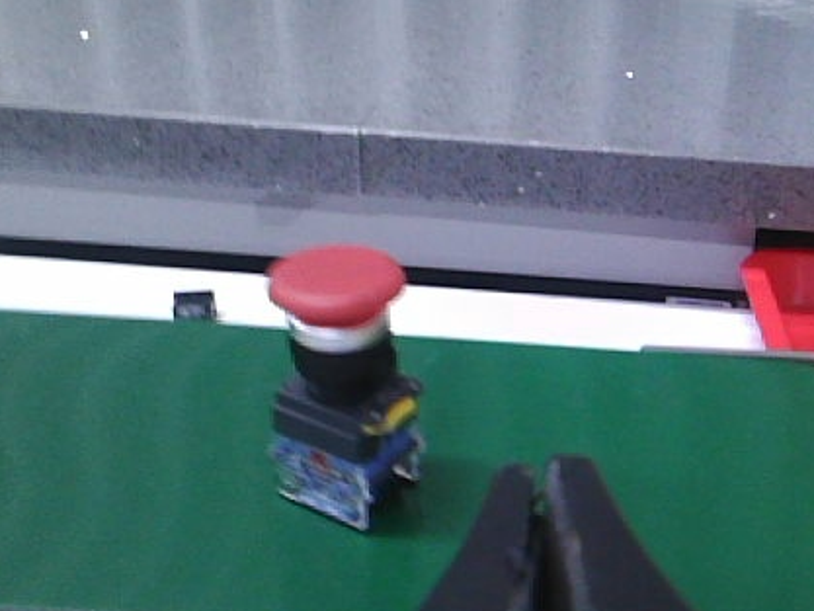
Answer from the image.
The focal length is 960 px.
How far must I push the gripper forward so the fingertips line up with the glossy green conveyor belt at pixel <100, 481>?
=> About 6.2 inches.
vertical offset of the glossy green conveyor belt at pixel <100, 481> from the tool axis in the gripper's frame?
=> 3.6 inches down.
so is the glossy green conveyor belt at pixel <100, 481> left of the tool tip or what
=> Yes.
